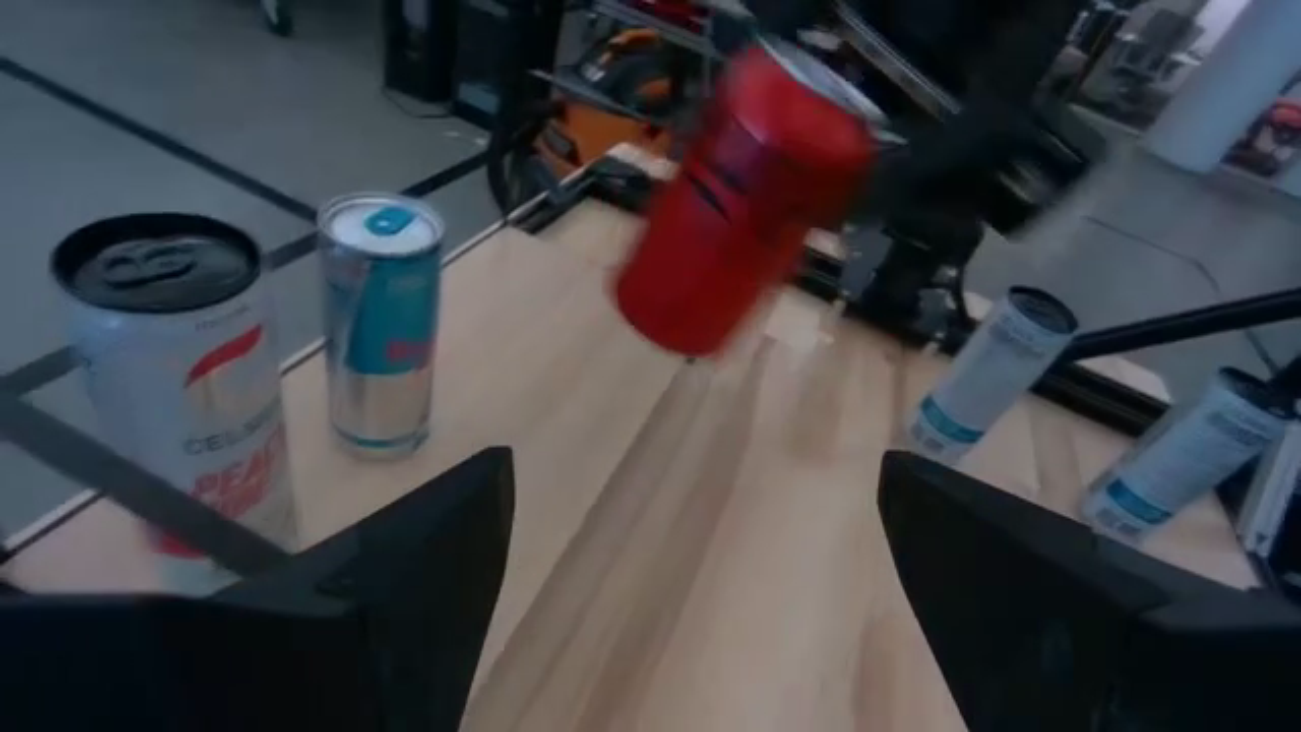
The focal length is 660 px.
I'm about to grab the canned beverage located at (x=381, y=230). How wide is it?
About 0.048m, judging by the image.
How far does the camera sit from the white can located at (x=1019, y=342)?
0.480m.
